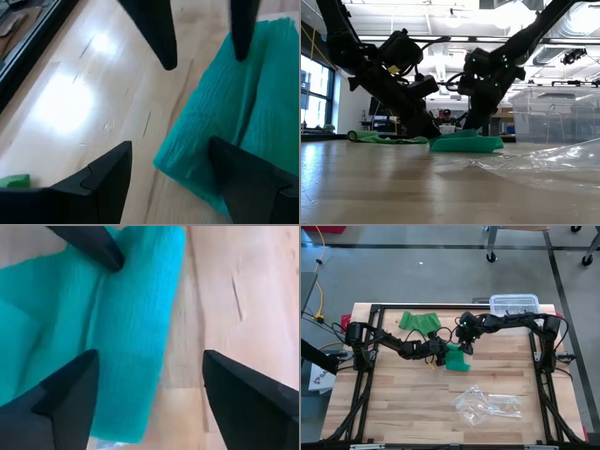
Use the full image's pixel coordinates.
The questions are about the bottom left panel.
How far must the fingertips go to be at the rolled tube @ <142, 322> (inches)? Something like 1.0 in.
